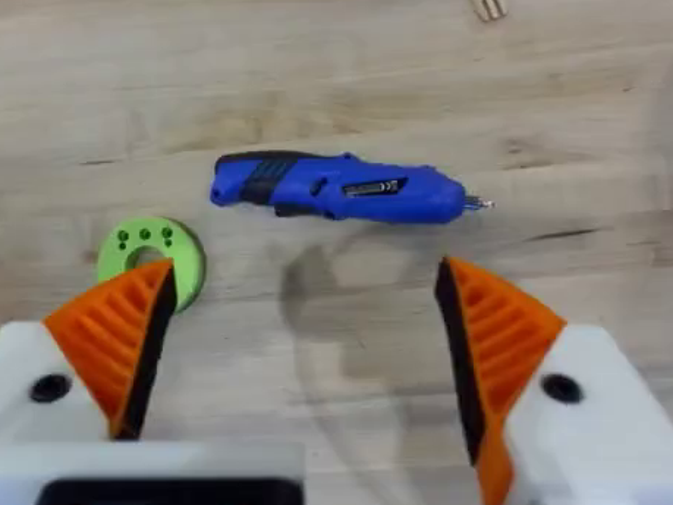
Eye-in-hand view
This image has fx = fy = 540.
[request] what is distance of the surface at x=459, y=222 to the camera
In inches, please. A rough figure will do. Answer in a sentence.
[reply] The distance from the camera to the surface at x=459, y=222 is 18 in.
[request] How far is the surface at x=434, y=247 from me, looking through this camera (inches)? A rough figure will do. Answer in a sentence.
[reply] From the lens, the surface at x=434, y=247 is about 18 in away.
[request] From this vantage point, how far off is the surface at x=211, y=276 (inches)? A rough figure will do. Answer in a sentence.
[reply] Measured from the camera, the surface at x=211, y=276 is 18 in away.
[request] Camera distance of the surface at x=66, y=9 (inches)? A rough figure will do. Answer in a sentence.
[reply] The surface at x=66, y=9 sits 19 in from the camera.
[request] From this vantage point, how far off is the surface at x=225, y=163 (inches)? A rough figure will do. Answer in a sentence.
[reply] Relative to the camera, the surface at x=225, y=163 sits at a depth of 17 in.
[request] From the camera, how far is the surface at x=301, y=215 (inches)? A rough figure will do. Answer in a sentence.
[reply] The estimated depth of the surface at x=301, y=215 from the camera is 17 in.
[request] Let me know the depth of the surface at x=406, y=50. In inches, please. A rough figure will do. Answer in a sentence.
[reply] Seen from the camera, the surface at x=406, y=50 lies at a depth of 18 in.
